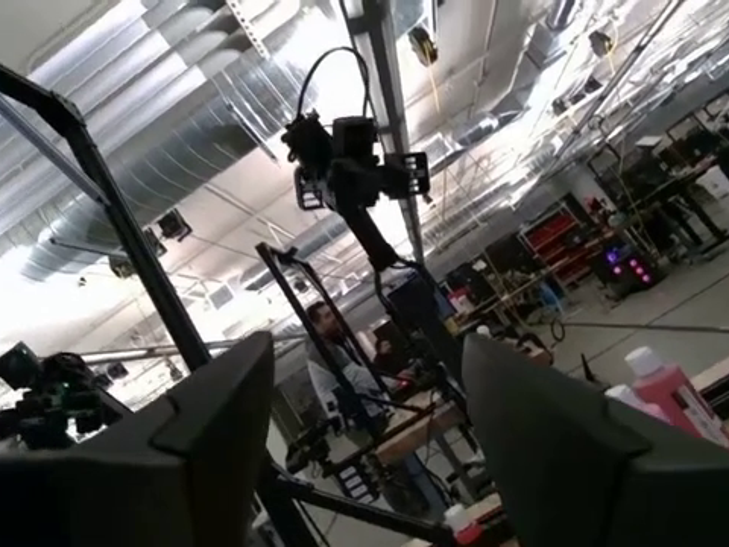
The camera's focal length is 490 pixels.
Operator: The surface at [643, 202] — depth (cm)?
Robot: ~532 cm
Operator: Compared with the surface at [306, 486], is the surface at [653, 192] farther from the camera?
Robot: Yes
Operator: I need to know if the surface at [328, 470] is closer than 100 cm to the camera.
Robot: No
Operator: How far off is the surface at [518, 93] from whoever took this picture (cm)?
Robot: ~526 cm
